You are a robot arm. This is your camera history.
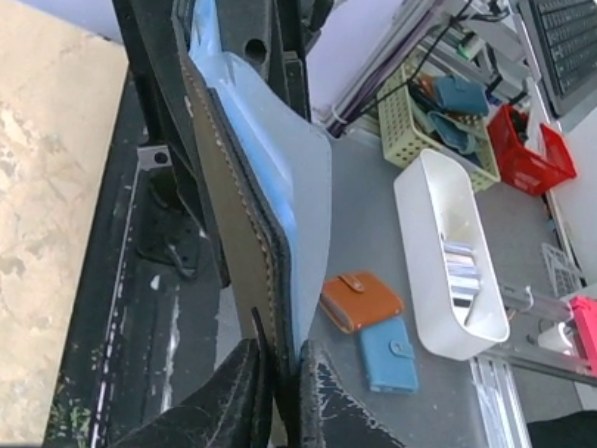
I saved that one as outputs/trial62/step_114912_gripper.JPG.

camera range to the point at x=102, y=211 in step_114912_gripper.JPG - 26 inches
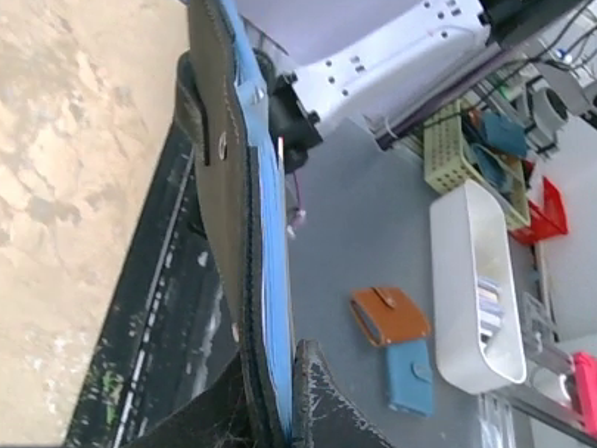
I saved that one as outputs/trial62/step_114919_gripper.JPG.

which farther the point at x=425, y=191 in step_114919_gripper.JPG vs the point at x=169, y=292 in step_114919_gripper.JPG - the point at x=425, y=191 in step_114919_gripper.JPG
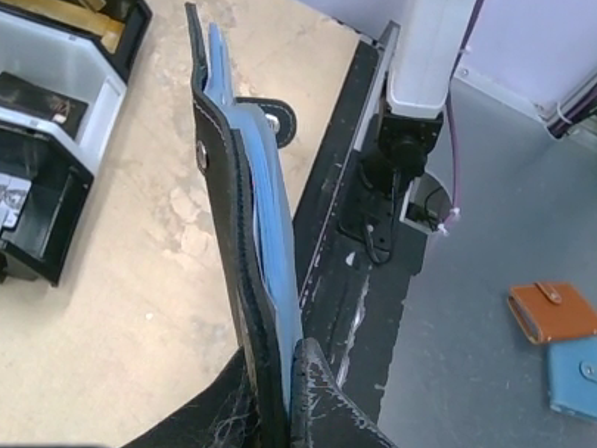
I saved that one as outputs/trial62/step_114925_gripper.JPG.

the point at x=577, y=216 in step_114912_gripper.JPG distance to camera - 120 inches
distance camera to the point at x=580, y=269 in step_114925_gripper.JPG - 30 inches
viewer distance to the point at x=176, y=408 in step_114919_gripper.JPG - 20 inches
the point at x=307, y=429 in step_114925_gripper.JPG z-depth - 3 inches
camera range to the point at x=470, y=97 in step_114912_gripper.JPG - 44 inches
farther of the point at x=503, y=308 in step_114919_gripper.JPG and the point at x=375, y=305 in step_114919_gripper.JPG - the point at x=503, y=308 in step_114919_gripper.JPG
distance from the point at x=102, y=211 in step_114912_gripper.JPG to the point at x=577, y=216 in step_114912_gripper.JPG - 117 inches
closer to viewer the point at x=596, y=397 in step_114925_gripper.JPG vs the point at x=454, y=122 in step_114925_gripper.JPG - the point at x=596, y=397 in step_114925_gripper.JPG
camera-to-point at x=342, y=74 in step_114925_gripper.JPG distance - 32 inches
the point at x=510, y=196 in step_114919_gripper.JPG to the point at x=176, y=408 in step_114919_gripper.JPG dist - 31 inches
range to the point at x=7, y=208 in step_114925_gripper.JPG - 21 inches
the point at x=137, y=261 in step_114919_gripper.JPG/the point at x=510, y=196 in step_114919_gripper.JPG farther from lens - the point at x=510, y=196 in step_114919_gripper.JPG
